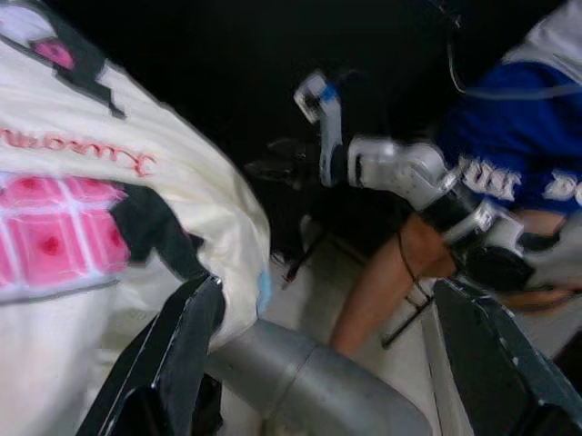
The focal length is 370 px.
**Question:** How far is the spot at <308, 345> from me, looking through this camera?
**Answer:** 46.4 cm.

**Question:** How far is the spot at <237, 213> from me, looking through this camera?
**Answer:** 45.4 cm.

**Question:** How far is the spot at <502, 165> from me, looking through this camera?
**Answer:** 74.9 cm.

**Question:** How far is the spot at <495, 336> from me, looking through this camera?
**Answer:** 7.9 cm.

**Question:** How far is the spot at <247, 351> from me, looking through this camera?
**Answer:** 45.4 cm.

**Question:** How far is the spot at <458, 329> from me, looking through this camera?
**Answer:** 9.4 cm.

